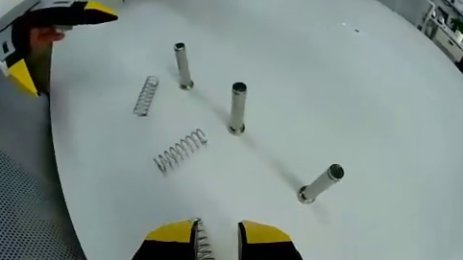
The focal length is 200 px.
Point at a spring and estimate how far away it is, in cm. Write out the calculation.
Position in the image: (168, 159)
Opposite edges: (158, 167), (205, 134)
Span in pixels = sqrt((205 - 158)**2 + (167 - 134)**2) = 57 px
True span ~ 5.5 cm
Depth = focal length * true span / span in pixels = 200 * 5.5 / 57 = 19.3 cm
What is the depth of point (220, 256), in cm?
13.7
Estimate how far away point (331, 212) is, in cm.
14.8
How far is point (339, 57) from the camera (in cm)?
26.8
